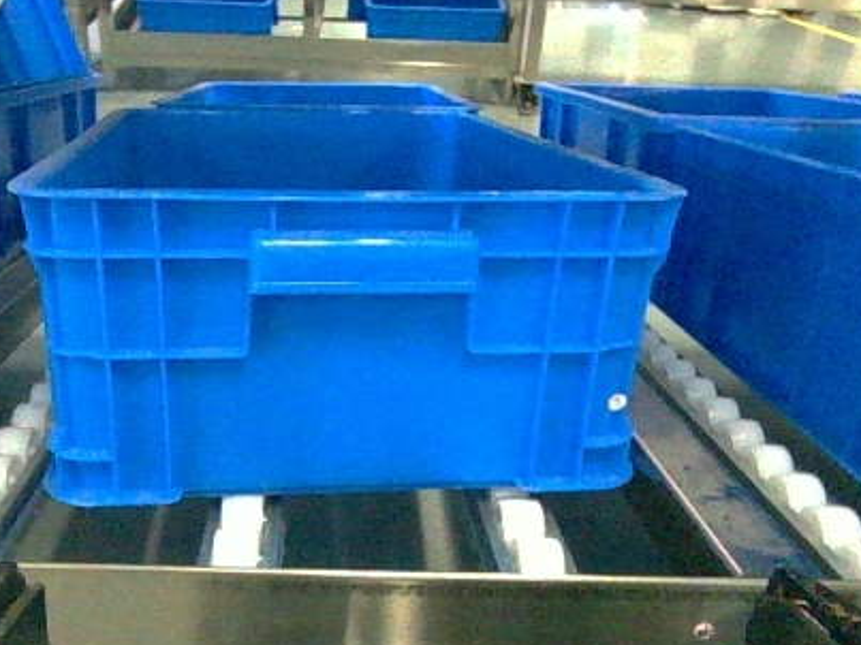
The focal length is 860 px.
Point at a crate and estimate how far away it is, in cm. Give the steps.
Location: (280, 291)
Opposite edges: (43, 309), (645, 290)
Apparent size = sqrt((645 - 43)**2 + (309 - 290)**2) = 602 px
Physical size ~ 28.7 cm
Distance = focal length * physical size / apparent size = 860 * 28.7 / 602 = 41.0 cm
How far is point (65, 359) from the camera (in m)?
0.405
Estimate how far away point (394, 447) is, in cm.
44.0
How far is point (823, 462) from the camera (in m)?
0.524
